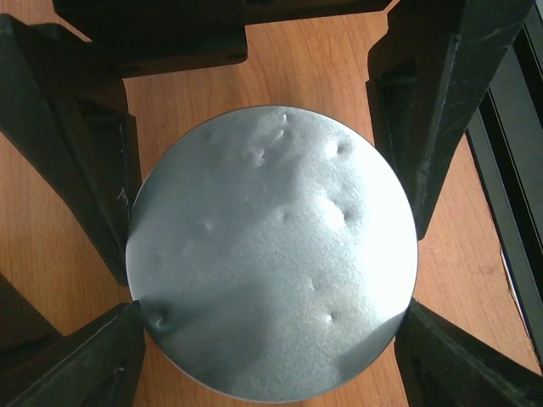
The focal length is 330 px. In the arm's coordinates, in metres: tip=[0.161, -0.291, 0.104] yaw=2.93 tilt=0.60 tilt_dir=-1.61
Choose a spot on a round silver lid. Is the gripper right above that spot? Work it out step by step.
Round silver lid: at (272, 246)
Where the gripper would land: (270, 324)
Error right in the image ≈ 0.001 m
Error up in the image ≈ 0.023 m
Image right, in the arm's axes = (cos(yaw), sin(yaw)) = (cos(2.93), sin(2.93)) = (-0.978, 0.210)
Image up, in the arm's axes = (-sin(yaw), cos(yaw)) = (-0.210, -0.978)
Move = error right · image right + error up · image up = 0.001 · (-0.978, 0.210) + 0.023 · (-0.210, -0.978) = (-0.006, -0.022) m
Target = tip + move = (0.161, -0.291) + (-0.006, -0.022) = (0.155, -0.313) m
Distance to move = √((-0.006)² + (-0.022)²) = 0.023 m
Lined up (within 0.02 m)? 0.023 ≥ 0.02, so no
